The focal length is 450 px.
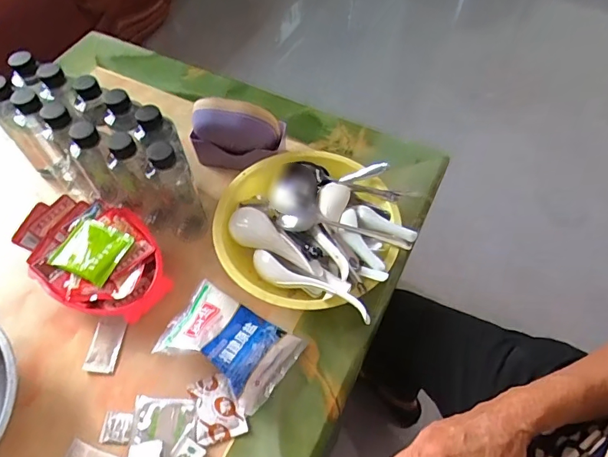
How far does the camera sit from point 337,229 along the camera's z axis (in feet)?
2.017

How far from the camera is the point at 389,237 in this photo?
61.0 cm

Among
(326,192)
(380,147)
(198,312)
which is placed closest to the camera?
(198,312)

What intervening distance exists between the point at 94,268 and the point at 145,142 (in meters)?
0.178

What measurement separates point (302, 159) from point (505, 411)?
44.5cm

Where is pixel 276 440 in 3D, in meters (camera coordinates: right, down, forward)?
(-0.033, 0.250, 0.538)

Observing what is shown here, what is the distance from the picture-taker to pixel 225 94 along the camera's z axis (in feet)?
2.887

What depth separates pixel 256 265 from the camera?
2.067 feet

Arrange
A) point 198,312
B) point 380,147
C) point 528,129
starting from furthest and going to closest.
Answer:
point 528,129
point 380,147
point 198,312

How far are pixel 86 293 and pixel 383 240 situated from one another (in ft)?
1.289

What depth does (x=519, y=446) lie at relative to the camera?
34.3 centimetres

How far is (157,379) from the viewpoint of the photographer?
0.576 meters

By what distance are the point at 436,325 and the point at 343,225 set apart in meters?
0.200

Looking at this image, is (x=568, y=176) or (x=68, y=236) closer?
(x=68, y=236)

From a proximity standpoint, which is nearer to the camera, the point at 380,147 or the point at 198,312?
the point at 198,312

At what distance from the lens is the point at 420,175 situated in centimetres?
78.9

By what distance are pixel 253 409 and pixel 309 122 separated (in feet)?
1.632

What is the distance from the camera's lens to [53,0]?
125.6 cm

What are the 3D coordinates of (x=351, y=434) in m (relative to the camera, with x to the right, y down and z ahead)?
(0.132, 0.565, 1.251)

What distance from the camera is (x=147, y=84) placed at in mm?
867

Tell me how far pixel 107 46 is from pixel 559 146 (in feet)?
4.036

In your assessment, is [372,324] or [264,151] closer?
[372,324]

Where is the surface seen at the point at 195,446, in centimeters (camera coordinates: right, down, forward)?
(-12.6, 25.3, 53.0)
